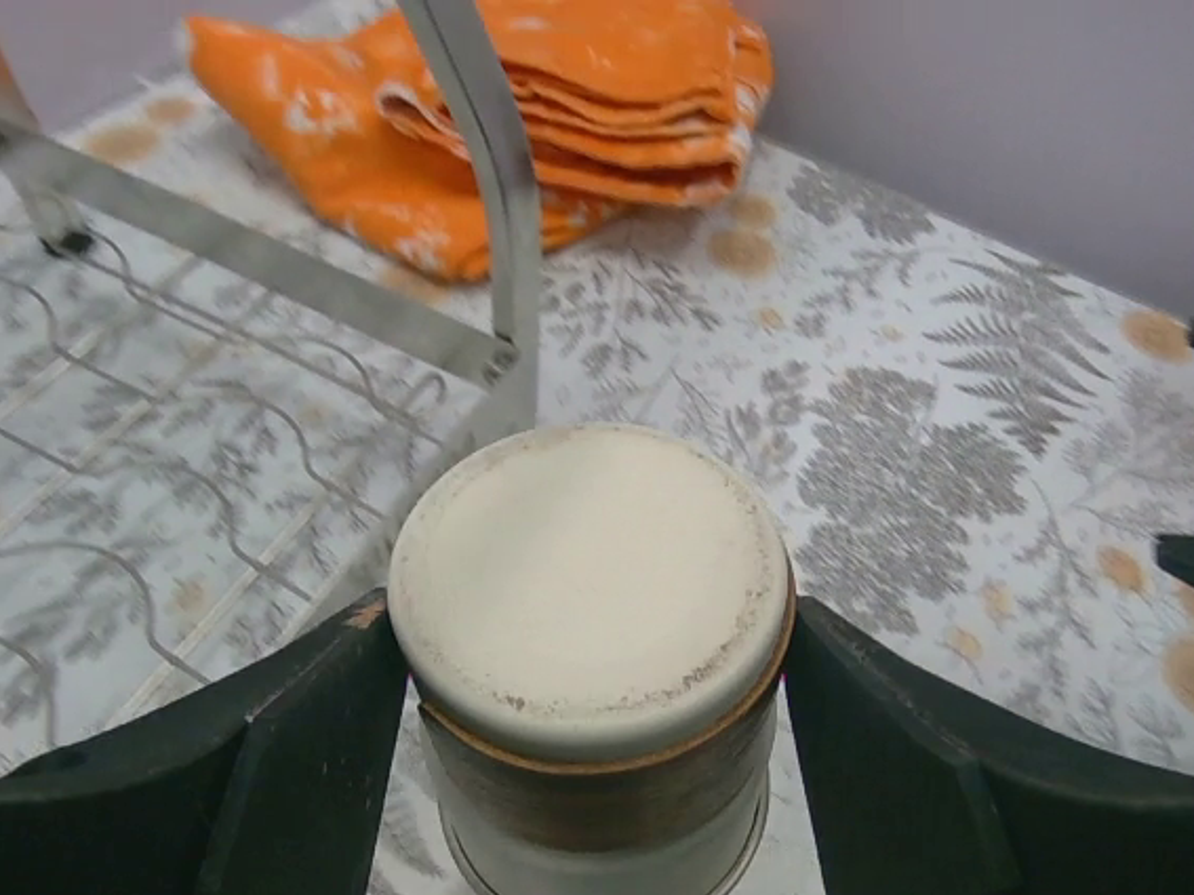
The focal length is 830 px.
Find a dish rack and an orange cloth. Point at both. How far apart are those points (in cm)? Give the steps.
Dish rack: at (60, 426), depth ~ 35.2 cm
Orange cloth: at (297, 93), depth ~ 42.3 cm
Difference across the image ~ 19.5 cm
Depth difference = 42.3 - 35.2 = 7.1 cm
Distance = sqrt(difference across the image**2 + depth difference**2) = sqrt(19.5**2 + 7.1**2) = 20.8 cm
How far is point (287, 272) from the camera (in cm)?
33.0
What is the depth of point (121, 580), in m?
0.315
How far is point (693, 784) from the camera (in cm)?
12.4
